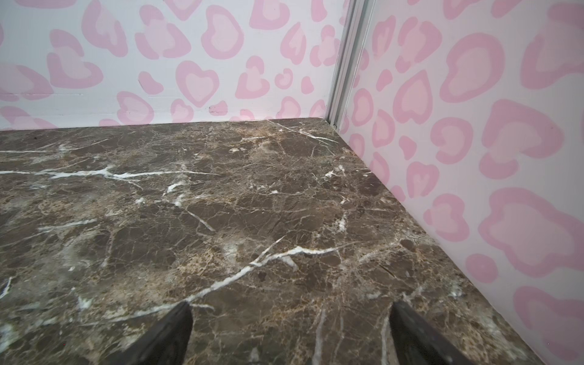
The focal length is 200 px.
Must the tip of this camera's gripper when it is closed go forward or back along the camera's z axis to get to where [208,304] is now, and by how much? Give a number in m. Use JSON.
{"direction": "forward", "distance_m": 0.077}

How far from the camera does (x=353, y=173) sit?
326 millimetres

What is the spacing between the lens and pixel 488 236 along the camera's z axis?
0.819 ft

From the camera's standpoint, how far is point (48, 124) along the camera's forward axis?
336 millimetres

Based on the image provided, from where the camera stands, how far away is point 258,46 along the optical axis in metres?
0.377

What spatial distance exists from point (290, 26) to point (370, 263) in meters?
0.392

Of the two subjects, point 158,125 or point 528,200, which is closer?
point 528,200

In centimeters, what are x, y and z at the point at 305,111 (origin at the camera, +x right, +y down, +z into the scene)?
(3.6, -15.9, 48.2)

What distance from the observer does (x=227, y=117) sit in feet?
1.388

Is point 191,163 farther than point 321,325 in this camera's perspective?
Yes

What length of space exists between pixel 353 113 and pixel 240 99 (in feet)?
0.813

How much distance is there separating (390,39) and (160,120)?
17.27 inches

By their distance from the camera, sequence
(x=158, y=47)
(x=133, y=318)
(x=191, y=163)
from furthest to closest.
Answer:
(x=158, y=47), (x=191, y=163), (x=133, y=318)

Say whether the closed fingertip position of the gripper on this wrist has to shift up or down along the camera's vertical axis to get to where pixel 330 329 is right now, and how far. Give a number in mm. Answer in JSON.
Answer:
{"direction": "down", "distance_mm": 62}

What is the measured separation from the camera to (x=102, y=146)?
0.996ft

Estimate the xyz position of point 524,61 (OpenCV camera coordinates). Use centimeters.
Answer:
(23.6, -11.5, 20.6)

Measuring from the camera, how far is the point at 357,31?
38.9cm

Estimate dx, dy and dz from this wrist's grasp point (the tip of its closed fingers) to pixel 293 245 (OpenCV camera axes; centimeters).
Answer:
(0.5, 1.3, 12.6)

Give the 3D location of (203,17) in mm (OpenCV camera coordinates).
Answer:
(-141, -250, 329)

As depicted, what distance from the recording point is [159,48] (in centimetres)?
33.5

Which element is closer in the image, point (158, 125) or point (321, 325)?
point (321, 325)

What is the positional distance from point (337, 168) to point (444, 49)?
20.2cm

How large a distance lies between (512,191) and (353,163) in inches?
7.41

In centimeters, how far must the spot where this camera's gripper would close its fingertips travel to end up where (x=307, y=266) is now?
11.5

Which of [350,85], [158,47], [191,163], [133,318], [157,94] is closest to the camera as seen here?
[133,318]

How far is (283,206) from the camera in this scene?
259 mm

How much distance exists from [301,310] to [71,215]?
0.836 feet
